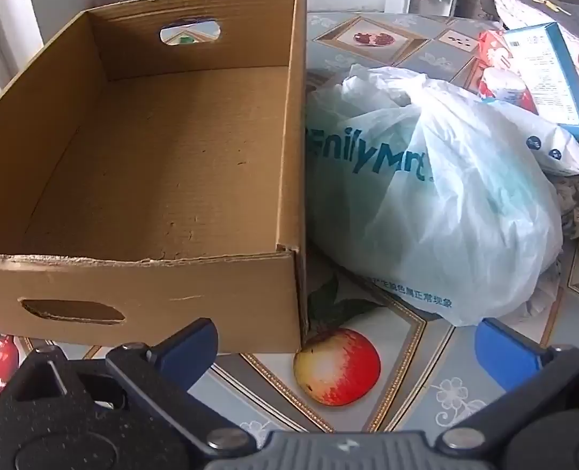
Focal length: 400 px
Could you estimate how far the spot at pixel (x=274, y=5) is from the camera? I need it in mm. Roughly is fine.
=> 431 mm
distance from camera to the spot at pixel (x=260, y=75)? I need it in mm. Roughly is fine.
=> 494 mm
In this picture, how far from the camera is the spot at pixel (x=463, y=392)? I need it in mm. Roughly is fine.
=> 250 mm
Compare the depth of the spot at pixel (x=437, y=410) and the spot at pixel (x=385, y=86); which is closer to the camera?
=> the spot at pixel (x=437, y=410)
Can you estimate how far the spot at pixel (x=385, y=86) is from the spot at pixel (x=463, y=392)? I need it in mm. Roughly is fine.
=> 246 mm
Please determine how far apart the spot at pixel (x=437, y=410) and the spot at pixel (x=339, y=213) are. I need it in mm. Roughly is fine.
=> 157 mm
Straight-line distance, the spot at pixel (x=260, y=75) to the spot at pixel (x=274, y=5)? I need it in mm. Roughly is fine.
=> 96 mm
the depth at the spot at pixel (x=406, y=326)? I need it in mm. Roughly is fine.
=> 289 mm
